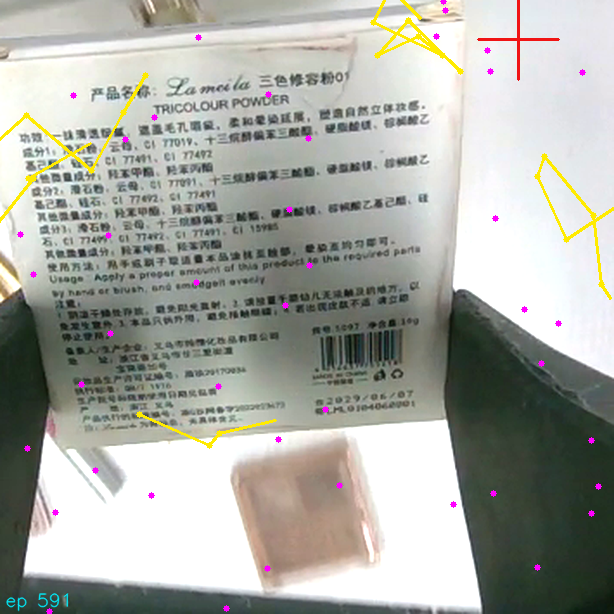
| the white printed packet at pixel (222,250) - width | 7.5 cm |
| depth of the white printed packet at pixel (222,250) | 12.8 cm |
